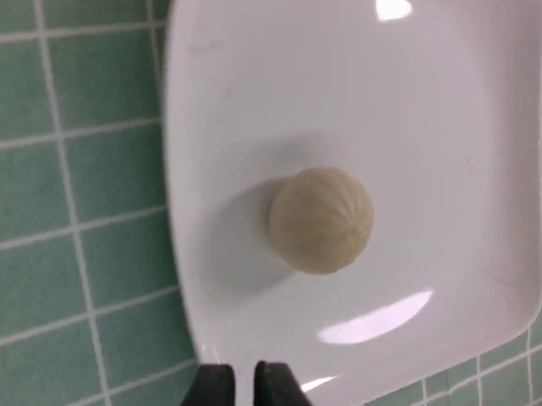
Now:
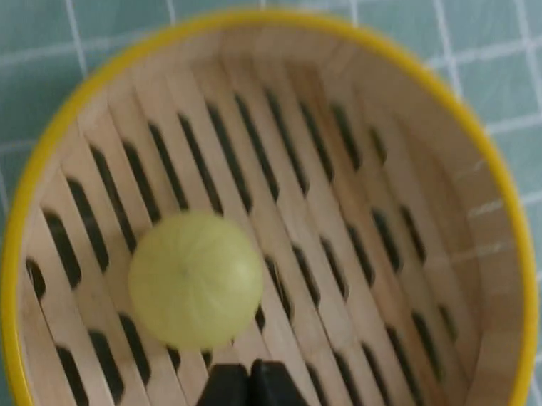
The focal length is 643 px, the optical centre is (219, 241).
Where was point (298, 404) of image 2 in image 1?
on the gripper
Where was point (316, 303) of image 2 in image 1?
out of view
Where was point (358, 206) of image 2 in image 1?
out of view
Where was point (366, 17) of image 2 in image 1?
out of view
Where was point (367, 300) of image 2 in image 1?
out of view
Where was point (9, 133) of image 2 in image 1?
out of view
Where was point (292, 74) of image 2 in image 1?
out of view
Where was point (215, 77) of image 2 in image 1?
out of view
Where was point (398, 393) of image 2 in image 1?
out of view
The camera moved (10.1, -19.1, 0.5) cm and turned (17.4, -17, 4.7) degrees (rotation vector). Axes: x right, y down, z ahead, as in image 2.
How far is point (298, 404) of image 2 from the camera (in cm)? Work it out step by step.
Same point in image 1: it moves with the camera, so can't triangulate
Depth by eye ≈ 9.8 cm
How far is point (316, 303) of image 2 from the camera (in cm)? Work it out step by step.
Same point in image 1: out of view, so can't triangulate
Depth by eye ≈ 29.3 cm
